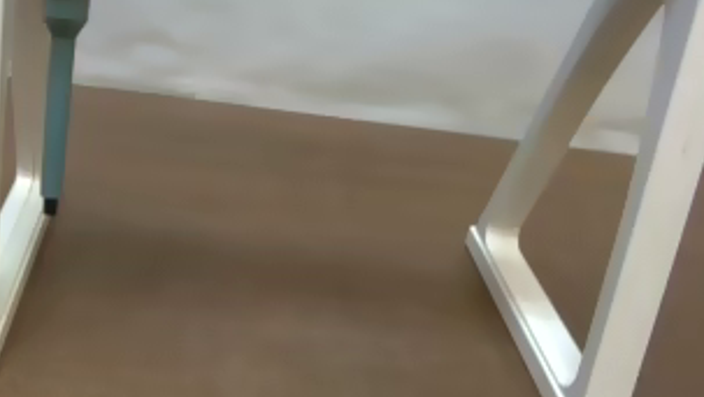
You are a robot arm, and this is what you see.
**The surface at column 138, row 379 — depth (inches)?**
13.0 in

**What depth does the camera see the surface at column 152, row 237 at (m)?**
0.428 m

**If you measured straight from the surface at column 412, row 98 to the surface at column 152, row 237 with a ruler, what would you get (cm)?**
28.7 cm

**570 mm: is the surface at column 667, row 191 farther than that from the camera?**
no

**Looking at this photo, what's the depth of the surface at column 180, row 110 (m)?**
0.579 m

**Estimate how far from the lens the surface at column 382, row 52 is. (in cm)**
61.9 cm

